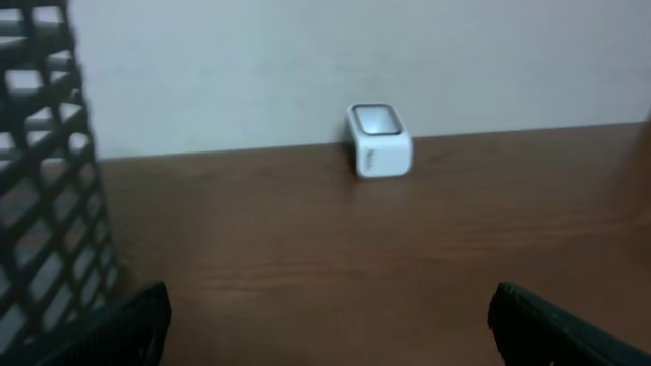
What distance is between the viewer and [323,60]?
1.843ft

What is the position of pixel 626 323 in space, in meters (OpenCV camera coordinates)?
(0.273, 0.128, 0.300)

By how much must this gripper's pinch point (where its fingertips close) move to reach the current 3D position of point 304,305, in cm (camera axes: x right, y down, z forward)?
(-2.0, 7.7, 20.6)

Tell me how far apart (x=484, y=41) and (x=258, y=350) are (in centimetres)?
65.4

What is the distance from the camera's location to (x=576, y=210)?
0.464 m

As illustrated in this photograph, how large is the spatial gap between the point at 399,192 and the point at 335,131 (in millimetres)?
205

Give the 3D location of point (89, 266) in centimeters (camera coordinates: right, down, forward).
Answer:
(-15.7, 5.5, 21.4)

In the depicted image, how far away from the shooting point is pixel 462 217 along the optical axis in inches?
17.26

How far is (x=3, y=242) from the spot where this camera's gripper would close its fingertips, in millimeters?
141

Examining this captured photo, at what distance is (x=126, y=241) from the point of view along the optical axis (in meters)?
0.365

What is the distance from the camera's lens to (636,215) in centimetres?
46.2

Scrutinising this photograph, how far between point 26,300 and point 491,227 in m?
0.441

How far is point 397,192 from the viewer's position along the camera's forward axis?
1.601ft

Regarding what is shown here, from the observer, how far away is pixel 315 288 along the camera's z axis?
1.049 feet

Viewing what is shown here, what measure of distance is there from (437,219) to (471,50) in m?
0.385

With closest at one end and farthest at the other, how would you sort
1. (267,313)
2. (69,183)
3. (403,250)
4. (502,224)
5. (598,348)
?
(598,348), (69,183), (267,313), (403,250), (502,224)

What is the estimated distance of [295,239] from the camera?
382 mm

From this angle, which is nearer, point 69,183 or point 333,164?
point 69,183

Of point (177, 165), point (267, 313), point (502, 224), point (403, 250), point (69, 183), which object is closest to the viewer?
point (69, 183)

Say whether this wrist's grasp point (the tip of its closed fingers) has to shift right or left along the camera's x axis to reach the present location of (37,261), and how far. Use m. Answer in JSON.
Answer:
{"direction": "left", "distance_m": 0.140}

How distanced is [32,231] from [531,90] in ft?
2.779

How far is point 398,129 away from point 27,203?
46.1 centimetres

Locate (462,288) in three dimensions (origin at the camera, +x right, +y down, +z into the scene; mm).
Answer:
(134, 104, 328)

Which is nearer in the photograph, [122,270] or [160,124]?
[122,270]

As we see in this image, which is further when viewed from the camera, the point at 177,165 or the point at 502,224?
the point at 177,165

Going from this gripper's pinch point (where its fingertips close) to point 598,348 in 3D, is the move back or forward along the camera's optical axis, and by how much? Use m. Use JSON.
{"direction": "back", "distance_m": 0.034}

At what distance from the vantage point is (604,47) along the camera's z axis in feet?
2.350
